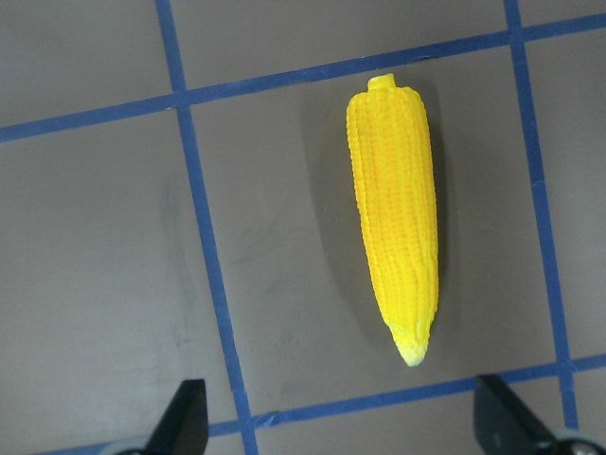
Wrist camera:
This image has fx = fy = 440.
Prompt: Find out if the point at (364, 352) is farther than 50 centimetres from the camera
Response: No.

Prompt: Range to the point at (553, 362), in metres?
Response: That's 0.318 metres.

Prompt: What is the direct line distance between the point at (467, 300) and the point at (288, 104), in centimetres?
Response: Straight line: 18.7 centimetres.

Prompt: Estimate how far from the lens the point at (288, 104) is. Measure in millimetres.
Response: It's about 302 millimetres away.

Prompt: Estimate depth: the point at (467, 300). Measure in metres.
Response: Around 0.314 metres.

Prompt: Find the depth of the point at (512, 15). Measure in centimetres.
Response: Depth: 29.5 centimetres.

